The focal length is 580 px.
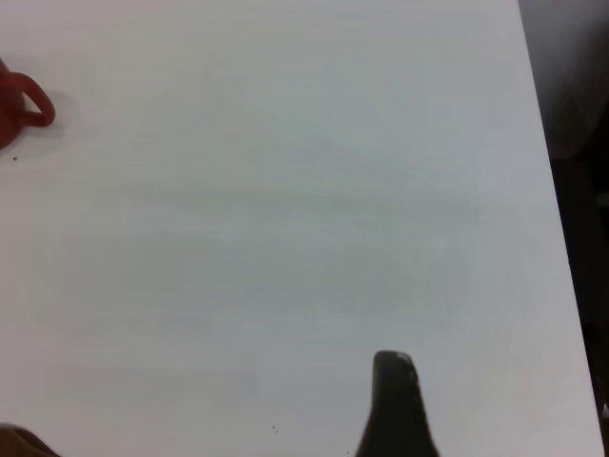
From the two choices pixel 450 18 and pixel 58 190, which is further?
pixel 450 18

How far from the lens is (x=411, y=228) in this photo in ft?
1.748

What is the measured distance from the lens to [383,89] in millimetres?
614

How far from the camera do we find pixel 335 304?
0.494m

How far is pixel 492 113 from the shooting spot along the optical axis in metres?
0.601

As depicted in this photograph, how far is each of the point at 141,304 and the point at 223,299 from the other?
0.068 m

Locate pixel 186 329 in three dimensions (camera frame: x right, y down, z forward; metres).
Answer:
(-0.094, 0.080, 0.479)

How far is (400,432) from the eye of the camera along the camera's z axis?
0.093 metres

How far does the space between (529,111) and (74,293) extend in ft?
1.562

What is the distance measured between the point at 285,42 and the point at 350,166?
0.583 feet

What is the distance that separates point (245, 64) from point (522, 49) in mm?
308

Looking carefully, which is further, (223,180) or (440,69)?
(440,69)

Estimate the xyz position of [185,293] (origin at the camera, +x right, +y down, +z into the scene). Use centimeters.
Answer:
(-9.7, 5.2, 49.5)

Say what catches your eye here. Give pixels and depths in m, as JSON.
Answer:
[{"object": "red cup", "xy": [14, 105], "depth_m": 0.541}]

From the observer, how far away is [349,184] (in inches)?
21.83

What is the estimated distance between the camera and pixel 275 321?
48.5 centimetres

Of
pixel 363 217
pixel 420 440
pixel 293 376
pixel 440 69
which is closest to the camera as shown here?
pixel 420 440

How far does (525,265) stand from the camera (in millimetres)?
518
